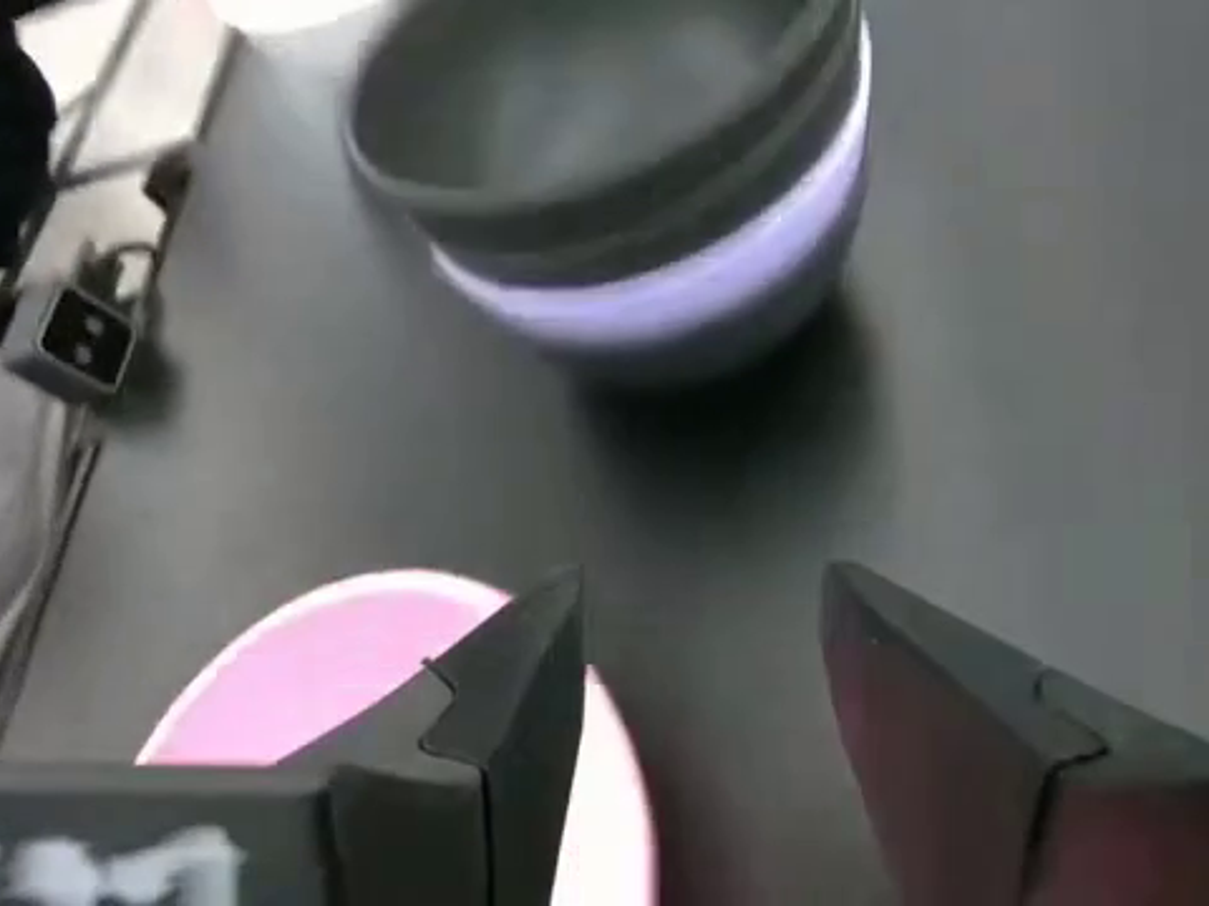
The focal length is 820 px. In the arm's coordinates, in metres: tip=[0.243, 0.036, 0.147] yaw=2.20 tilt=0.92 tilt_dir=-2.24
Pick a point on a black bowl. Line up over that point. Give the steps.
Black bowl: pixel (550, 114)
Spot straight below the gripper: (834, 767)
Offset right in the image ≈ -0.066 m
Offset up in the image ≈ 0.213 m
Image right, in the arm's axes = (cos(yaw), sin(yaw)) = (cos(2.20), sin(2.20)) = (-0.589, 0.808)
Image up, in the arm's axes = (-sin(yaw), cos(yaw)) = (-0.808, -0.589)
Move = offset right · image right + offset up · image up = -0.066 · (-0.589, 0.808) + 0.213 · (-0.808, -0.589) = (-0.133, -0.179) m
Goal = tip + move = (0.243, 0.036) + (-0.133, -0.179) = (0.110, -0.143) m
Length of the move = √((-0.133)² + (-0.179)²) = 0.223 m
Lined up to begin with (within 0.02 m)? 0.223 ≥ 0.02, so no
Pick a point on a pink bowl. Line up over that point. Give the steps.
Pink bowl: pixel (343, 643)
Spot straight below the gripper: (834, 767)
Offset right in the image ≈ -0.132 m
Offset up in the image ≈ 0.032 m
Image right, in the arm's axes = (cos(yaw), sin(yaw)) = (cos(2.20), sin(2.20)) = (-0.589, 0.808)
Image up, in the arm's axes = (-sin(yaw), cos(yaw)) = (-0.808, -0.589)
Move = offset right · image right + offset up · image up = -0.132 · (-0.589, 0.808) + 0.032 · (-0.808, -0.589) = (0.052, -0.126) m
Goal = tip + move = (0.243, 0.036) + (0.052, -0.126) = (0.295, -0.090) m
Length of the move = √(0.052² + (-0.126)²) = 0.136 m
Lined up to begin with (within 0.02 m)? 0.136 ≥ 0.02, so no
